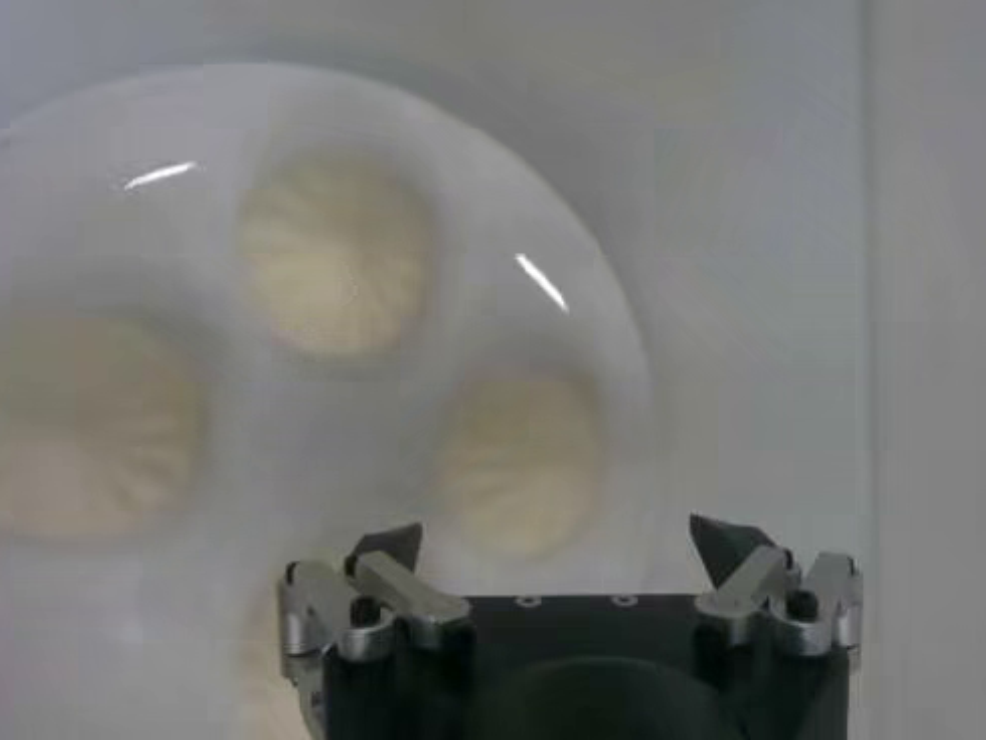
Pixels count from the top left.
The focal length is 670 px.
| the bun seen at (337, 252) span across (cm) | 7.9 |
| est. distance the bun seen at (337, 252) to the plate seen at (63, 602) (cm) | 16.7 |
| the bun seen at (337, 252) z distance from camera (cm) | 28.3 |
